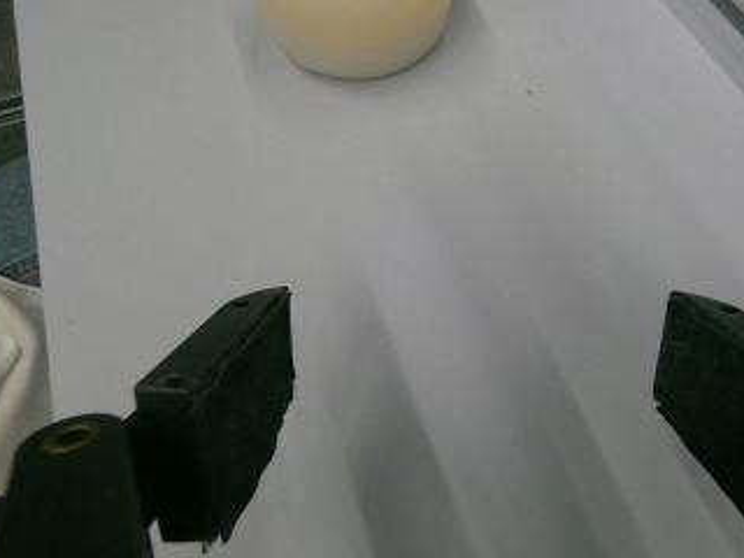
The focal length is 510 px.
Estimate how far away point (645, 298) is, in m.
0.14
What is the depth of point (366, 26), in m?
0.15
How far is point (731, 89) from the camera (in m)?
0.17
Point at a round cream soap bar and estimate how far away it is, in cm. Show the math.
Location: (354, 40)
Endpoints: (277, 39), (438, 39)
Apparent span = 438 − 277 = 161 px
Physical span ≈ 5.3 cm
Depth = focal length × physical span ÷ apparent span = 510 × 5.3 ÷ 161 = 16.8 cm
